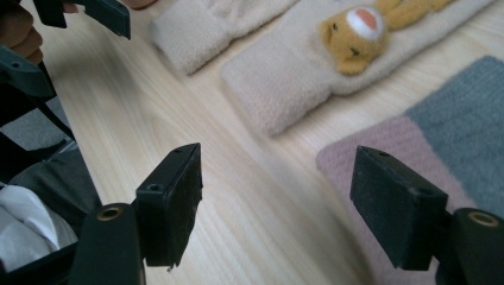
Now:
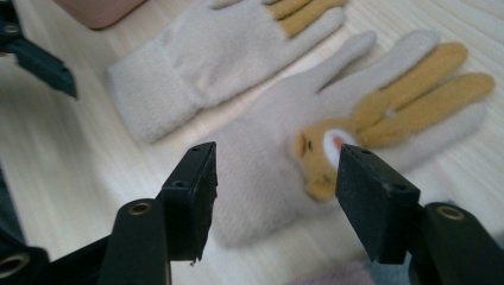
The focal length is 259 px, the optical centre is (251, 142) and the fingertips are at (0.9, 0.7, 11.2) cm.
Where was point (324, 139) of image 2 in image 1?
[347, 14]
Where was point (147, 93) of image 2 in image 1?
[186, 30]
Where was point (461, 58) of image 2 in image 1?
out of view
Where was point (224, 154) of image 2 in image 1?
[256, 59]
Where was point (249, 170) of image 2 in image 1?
[281, 65]
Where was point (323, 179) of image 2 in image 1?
[352, 53]
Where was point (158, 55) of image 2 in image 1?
[193, 2]
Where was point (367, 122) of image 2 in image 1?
[389, 5]
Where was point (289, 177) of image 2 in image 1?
[319, 65]
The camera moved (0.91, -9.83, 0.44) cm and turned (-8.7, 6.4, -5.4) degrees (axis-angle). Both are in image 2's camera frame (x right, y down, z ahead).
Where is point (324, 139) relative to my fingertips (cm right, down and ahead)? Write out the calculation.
Same point in image 1: (347, 14)
Lens distortion: small
Without the rotation = (347, 14) rotated by (8.7, -6.4, 5.4) degrees = (336, -24)
Parallax in y = -24 - 139 = -163 px
Pixels from centre = -24 - 142 = -166 px
Depth = (focal length * move down - pixels from centre * move ahead) / parallax = (259 * (-9.83) - (-166) * 0.44) / (-163) = (-2545.97 - (-73.04)) / (-163) = -2472.93 / (-163) = 15.2 cm
Right of the camera = (x - centre x) * depth / focal length = (324 - 251) * 15.2 / 259 = 4.3 cm
Down from the camera = (y - centre y) * depth / focal length = (139 - 142) * 15.2 / 259 = -0.2 cm
From the fingertips = (right, down, depth) - fingertips = (4.3, -0.2, 15.2) - (0.9, 0.7, 11.2) = (3.4, -0.9, 4.0) cm
Is that point where the fingertips would close? no
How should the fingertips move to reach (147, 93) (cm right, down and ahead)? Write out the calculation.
Same point in image 1: (186, 30)
Lens distortion: small
Without the rotation = (186, 30) rotated by (8.7, -6.4, 5.4) degrees = (161, -33)
Parallax in y = -33 - 93 = -126 px
Pixels from centre = -33 - 142 = -175 px
Depth = (focal length * move down - pixels from centre * move ahead) / parallax = (259 * (-9.83) - (-175) * 0.44) / (-126) = (-2545.97 - (-77)) / (-126) = -2468.97 / (-126) = 19.6 cm
Right of the camera = (x - centre x) * depth / focal length = (147 - 251) * 19.6 / 259 = -7.9 cm
Down from the camera = (y - centre y) * depth / focal length = (93 - 142) * 19.6 / 259 = -3.7 cm
From the fingertips = (right, down, depth) - fingertips = (-7.9, -3.7, 19.6) - (0.9, 0.7, 11.2) = (-8.8, -4.4, 8.4) cm
Is that point where the fingertips would close? no
